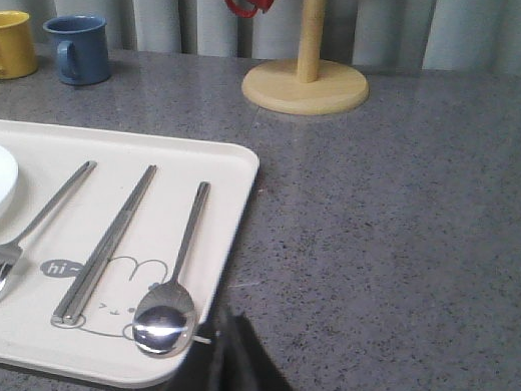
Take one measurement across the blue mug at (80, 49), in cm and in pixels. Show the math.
Physical size ≈ 6.4 cm
Edges: (55, 52), (106, 47)
Size in pixels = √((106 − 55)² + (52 − 47)²) = 51 px
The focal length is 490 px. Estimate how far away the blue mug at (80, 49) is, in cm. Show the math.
Distance from the camera = focal length × physical size / size in pixels = 490 × 6.4 / 51 = 61.5 cm
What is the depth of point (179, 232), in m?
0.379
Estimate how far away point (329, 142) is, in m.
0.489
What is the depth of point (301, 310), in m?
0.313
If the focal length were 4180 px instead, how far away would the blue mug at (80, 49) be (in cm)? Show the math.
Distance from the camera = focal length × physical size / size in pixels = 4180 × 6.4 / 51 = 524.5 cm
